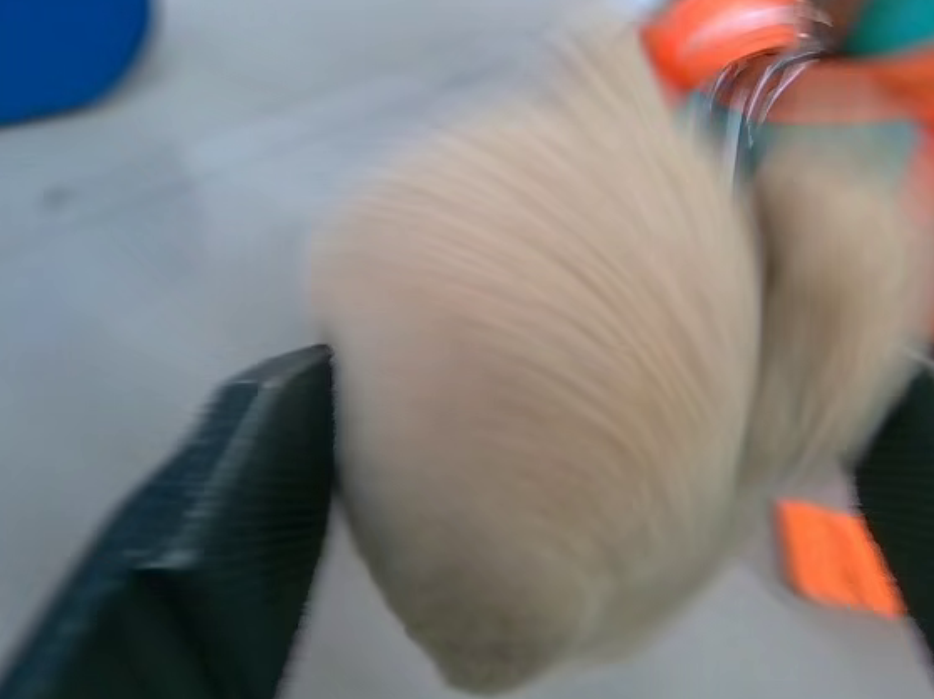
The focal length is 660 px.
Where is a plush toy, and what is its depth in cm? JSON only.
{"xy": [541, 415], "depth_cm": 6.3}
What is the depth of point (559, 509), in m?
0.062
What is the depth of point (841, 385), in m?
0.068
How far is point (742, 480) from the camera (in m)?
0.068
